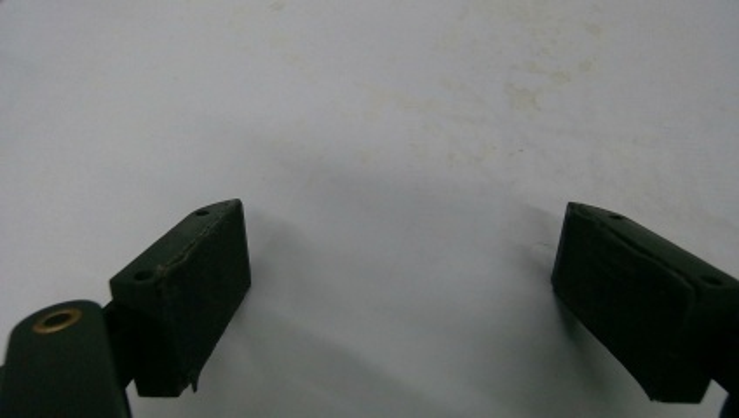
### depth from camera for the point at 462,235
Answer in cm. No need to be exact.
11

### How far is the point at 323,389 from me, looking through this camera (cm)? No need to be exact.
9

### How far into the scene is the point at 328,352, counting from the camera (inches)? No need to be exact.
4

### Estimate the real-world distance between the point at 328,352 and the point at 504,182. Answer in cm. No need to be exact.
7

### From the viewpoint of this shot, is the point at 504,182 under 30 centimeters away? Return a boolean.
True

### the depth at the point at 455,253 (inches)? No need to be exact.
4

